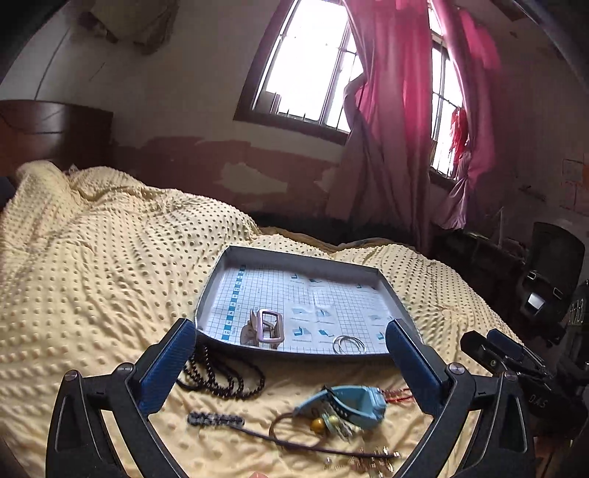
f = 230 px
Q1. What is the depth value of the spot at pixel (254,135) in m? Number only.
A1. 1.114

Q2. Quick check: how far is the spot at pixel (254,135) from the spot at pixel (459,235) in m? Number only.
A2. 1.322

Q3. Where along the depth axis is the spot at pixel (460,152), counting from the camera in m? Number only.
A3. 1.161

